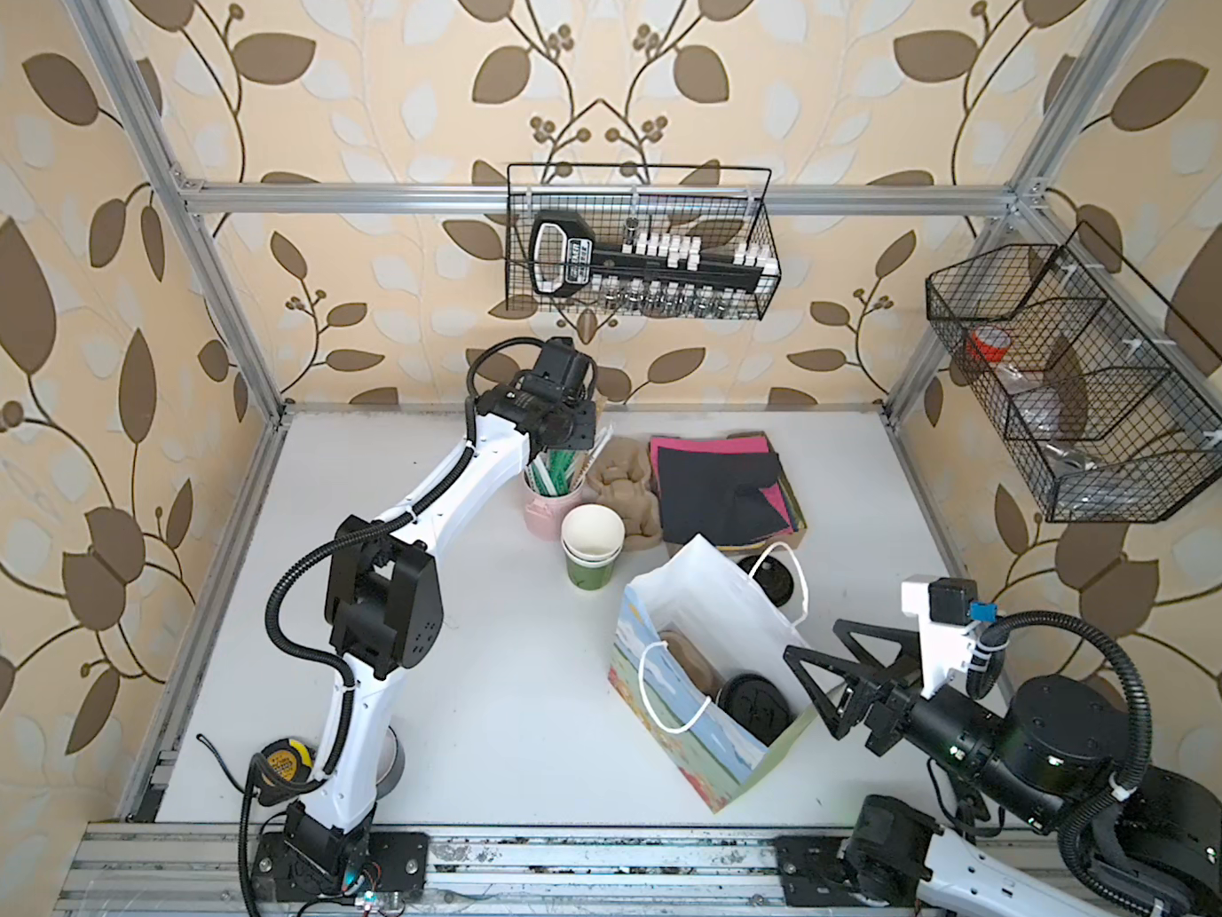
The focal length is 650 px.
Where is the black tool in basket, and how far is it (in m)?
(563, 256), 0.855 m
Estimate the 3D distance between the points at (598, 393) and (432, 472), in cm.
67.3
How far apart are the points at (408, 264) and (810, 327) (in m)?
0.68
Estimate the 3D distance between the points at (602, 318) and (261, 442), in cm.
68.5
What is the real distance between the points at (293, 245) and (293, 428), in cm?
34.5
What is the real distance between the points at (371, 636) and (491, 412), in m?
0.25
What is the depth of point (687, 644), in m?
0.88
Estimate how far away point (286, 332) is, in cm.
113.5
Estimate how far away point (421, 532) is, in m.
0.57
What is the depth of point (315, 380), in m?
1.21
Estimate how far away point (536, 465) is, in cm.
98.3
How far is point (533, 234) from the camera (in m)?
0.83
